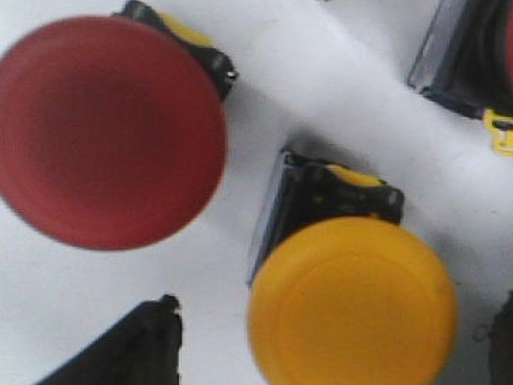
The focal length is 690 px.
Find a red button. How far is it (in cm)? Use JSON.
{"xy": [103, 133], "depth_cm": 11.0}
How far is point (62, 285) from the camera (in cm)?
19.2
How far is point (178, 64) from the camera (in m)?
0.112
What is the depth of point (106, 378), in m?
0.084
